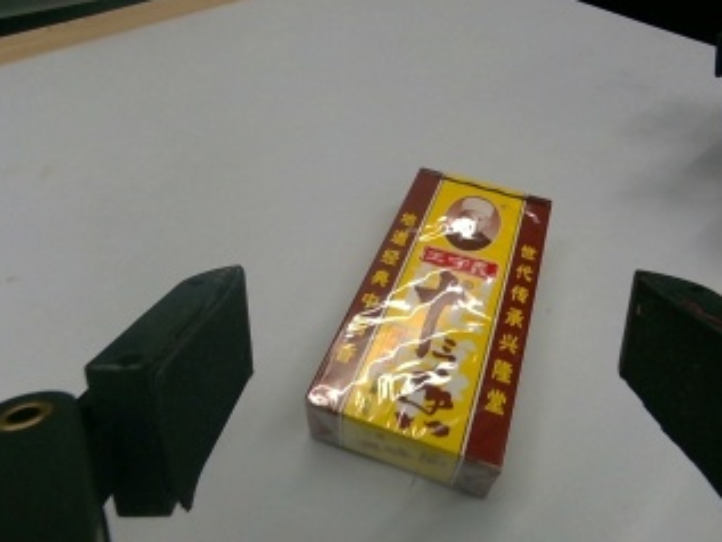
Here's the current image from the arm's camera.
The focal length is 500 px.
Quick check: the box wider than 4.2cm? True or false?
True.
Depth of the box from the viewer, in cm? Just the number.
14.7
